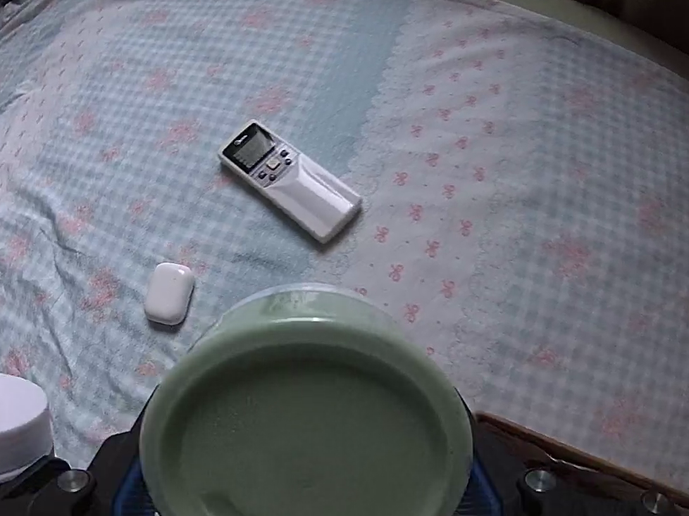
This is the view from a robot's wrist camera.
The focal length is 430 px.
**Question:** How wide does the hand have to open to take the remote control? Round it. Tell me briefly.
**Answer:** Around 0.06 m, I'd say.

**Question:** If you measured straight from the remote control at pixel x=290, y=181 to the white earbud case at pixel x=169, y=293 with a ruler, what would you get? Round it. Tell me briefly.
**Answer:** Estimated: 0.16 m.

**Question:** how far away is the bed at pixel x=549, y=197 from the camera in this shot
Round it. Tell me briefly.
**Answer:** 0.37 m, roughly.

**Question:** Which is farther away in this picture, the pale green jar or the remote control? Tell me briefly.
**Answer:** The remote control is more distant.

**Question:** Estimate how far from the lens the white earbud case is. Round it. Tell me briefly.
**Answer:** Close to 0.40 m.

